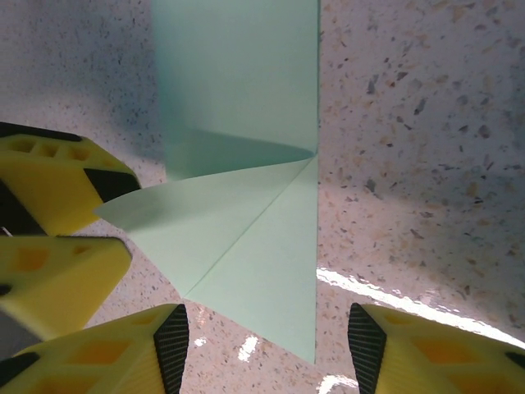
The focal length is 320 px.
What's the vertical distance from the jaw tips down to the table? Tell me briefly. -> The tips are 4.2 centimetres up.
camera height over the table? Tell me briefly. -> It's 10.3 centimetres up.
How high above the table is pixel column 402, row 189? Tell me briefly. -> Its height is 0.0 centimetres.
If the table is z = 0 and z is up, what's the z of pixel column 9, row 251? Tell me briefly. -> Its height is 8.5 centimetres.
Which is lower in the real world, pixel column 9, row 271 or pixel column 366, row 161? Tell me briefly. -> Pixel column 366, row 161 is lower.
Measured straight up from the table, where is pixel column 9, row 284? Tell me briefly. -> It's 8.9 centimetres up.
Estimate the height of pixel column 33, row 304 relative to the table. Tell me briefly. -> It's 8.5 centimetres up.
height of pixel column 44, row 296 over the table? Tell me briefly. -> Its height is 8.2 centimetres.
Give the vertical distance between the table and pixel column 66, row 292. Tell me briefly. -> It's 7.5 centimetres up.
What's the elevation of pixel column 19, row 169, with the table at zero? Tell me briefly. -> It's 6.8 centimetres up.
